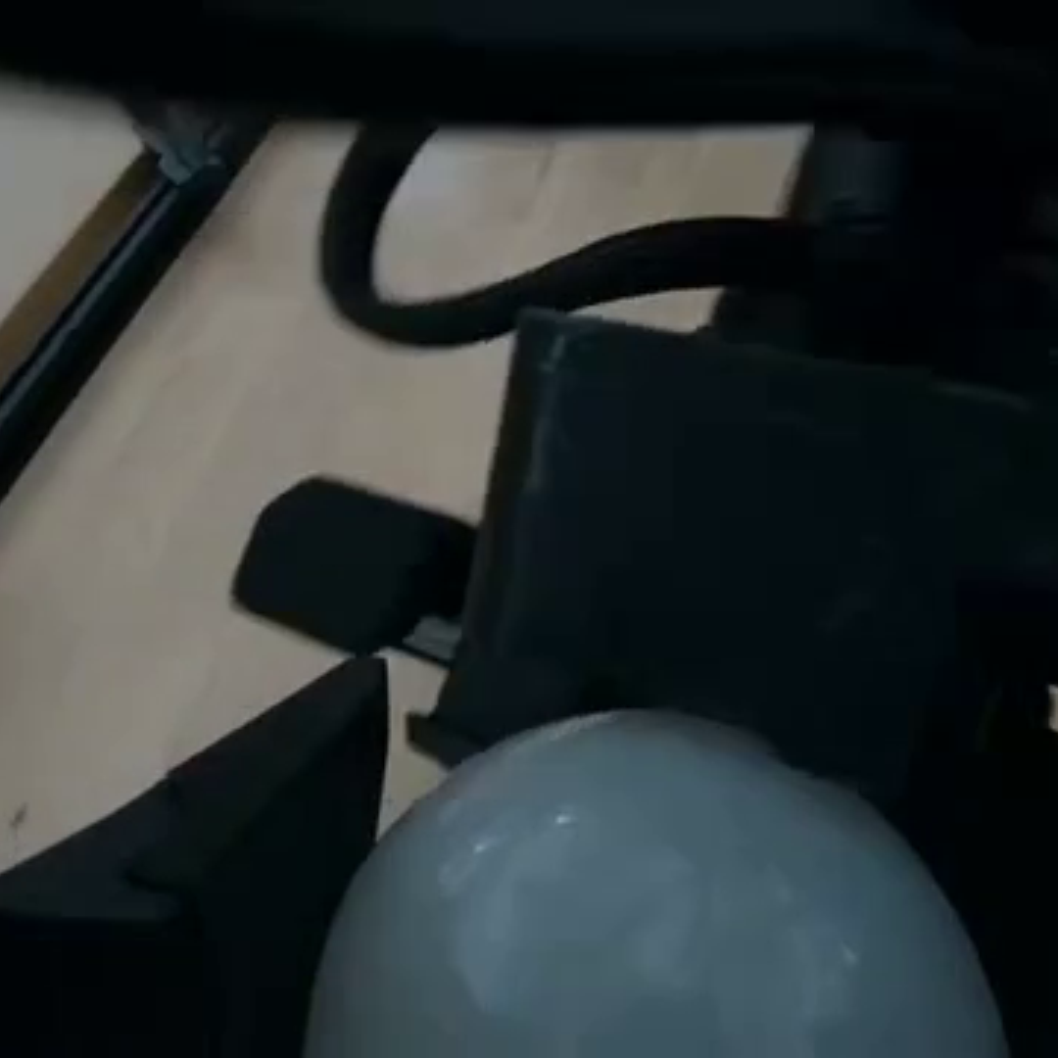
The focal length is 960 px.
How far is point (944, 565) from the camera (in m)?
0.074
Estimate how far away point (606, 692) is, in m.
0.084
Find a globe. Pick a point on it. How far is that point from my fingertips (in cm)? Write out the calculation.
Where the fingertips would meet: pixel (627, 702), depth ≈ 11.0 cm
Globe: pixel (650, 912), depth ≈ 6.6 cm
Ahead = object depth - fingertip depth = 6.6 - 11.0 = -4.4 cm
Right of the fingertips ≈ -0.2 cm
Down from the fingertips ≈ 0.7 cm
Straight-line distance = sqrt(ahead^2 + right^2 + down^2) = sqrt((-4.4)^2 + (-0.2)^2 + 0.7^2) = 4.5 cm
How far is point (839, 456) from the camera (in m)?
0.077
